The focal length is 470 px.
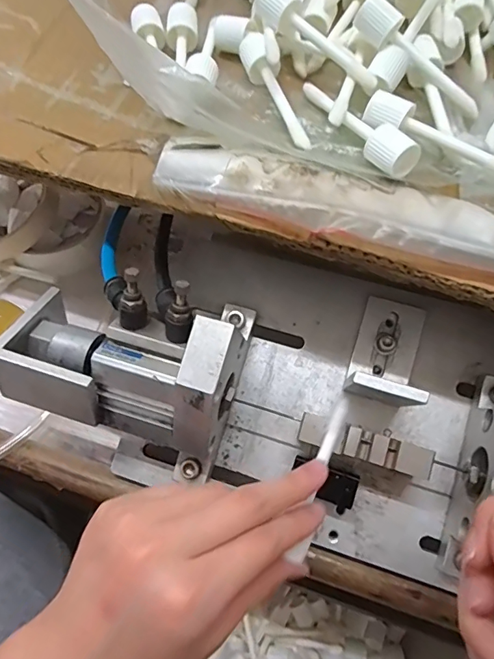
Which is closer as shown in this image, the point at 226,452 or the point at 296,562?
the point at 296,562

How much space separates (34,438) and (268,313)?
17.6 centimetres

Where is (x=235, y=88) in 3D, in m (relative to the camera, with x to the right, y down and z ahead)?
(-0.007, -0.139, 0.271)

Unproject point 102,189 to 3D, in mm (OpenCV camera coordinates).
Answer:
(-76, -73, 246)

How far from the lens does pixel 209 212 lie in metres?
0.231

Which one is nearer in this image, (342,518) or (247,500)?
(247,500)

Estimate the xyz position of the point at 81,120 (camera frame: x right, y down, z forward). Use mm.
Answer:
(-94, -119, 267)

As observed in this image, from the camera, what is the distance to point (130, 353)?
243 mm

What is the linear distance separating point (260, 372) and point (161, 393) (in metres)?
0.076

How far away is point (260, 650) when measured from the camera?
0.424 m

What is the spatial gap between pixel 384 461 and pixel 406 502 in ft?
0.140

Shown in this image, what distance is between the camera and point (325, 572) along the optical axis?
0.892 ft

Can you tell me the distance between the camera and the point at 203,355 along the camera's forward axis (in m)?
0.229

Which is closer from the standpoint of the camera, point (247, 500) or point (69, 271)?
point (247, 500)

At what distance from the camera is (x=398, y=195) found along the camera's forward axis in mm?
215

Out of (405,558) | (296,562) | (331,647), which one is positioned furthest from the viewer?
(331,647)

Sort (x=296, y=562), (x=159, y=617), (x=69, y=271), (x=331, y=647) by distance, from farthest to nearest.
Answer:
1. (x=331, y=647)
2. (x=69, y=271)
3. (x=296, y=562)
4. (x=159, y=617)

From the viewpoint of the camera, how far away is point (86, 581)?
0.626ft

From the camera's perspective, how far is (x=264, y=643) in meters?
0.429

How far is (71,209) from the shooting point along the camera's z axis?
0.402 m

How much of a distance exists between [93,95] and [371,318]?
0.693 feet

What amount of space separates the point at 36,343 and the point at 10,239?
12.4 centimetres

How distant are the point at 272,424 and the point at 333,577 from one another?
93 millimetres
